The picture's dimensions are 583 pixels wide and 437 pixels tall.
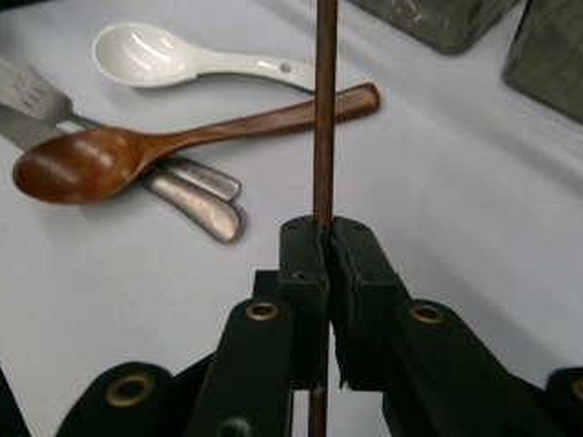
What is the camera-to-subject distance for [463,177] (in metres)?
0.173

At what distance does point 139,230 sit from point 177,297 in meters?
0.043

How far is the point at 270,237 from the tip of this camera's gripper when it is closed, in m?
0.071

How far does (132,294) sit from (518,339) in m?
0.164

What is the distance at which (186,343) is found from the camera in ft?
0.560

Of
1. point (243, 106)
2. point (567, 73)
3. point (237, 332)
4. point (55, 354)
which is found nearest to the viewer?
point (237, 332)

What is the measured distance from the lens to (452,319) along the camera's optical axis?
2.70 inches

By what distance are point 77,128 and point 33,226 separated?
65mm

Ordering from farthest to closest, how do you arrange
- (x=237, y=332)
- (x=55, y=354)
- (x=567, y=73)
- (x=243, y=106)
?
(x=243, y=106) → (x=55, y=354) → (x=567, y=73) → (x=237, y=332)

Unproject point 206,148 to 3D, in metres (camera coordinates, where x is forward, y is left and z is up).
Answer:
(0.208, 0.045, 0.037)

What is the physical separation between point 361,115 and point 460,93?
4.7 centimetres

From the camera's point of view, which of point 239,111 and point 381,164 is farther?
point 239,111

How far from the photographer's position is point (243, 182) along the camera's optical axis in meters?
0.195

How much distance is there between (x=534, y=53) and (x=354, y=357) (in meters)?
0.156

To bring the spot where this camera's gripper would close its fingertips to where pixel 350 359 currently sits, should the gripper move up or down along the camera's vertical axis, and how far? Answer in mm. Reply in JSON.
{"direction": "down", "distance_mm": 18}

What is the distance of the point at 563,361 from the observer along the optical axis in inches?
5.51

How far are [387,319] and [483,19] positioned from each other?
175 millimetres

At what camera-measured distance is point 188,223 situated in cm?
19.3

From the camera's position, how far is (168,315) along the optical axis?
0.582 ft

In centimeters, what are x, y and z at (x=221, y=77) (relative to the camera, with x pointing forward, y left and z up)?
(22.5, 4.0, 8.1)

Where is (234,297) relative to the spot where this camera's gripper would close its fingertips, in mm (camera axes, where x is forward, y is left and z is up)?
(61, 31, -26)

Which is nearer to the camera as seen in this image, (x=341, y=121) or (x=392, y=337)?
(x=392, y=337)

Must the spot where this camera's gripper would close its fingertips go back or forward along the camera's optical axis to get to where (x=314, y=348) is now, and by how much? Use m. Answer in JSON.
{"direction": "back", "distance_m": 0.037}

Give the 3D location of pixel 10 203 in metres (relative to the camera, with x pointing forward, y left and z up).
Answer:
(0.224, 0.164, 0.009)

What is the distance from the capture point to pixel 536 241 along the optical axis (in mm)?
157

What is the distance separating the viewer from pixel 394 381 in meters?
0.071

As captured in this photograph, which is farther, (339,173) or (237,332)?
(339,173)
